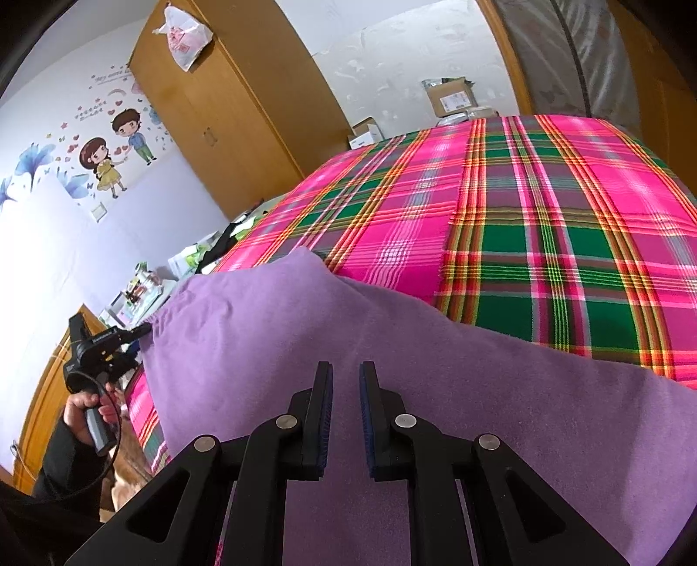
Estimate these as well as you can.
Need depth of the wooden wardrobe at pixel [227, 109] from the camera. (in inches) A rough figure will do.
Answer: 36 in
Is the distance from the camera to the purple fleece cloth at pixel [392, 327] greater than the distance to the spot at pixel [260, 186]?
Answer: no
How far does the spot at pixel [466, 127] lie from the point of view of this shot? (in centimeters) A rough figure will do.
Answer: 43 cm
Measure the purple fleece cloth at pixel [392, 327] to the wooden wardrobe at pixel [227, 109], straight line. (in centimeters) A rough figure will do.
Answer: 131 cm
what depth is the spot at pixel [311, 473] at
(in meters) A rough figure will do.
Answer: 0.06 m
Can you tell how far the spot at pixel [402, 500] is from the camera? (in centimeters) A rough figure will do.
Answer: 9 cm
